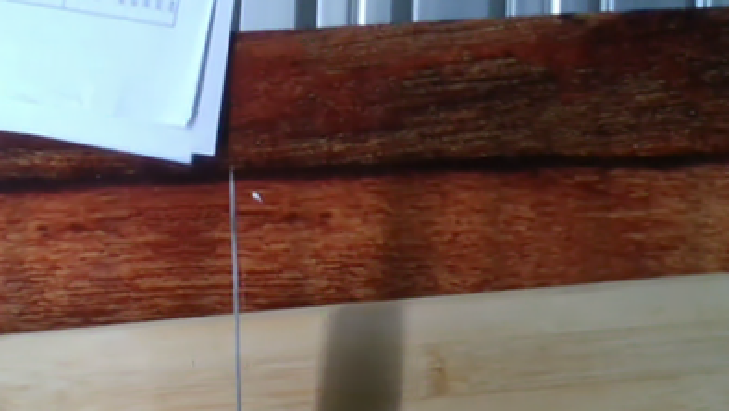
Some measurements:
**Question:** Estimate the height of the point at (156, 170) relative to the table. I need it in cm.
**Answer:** Measured up from the table, the point at (156, 170) is at 0.0 centimetres.

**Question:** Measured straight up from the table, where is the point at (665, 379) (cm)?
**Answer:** Relative to the table, the height of the point at (665, 379) is 1.8 centimetres.

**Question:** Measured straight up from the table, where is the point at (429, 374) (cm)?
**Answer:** Relative to the table, the height of the point at (429, 374) is 1.8 centimetres.

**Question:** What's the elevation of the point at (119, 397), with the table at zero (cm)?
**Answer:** Relative to the table, the height of the point at (119, 397) is 1.8 centimetres.

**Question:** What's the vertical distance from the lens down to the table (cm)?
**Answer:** The lens's height over the table is 34.6 centimetres.

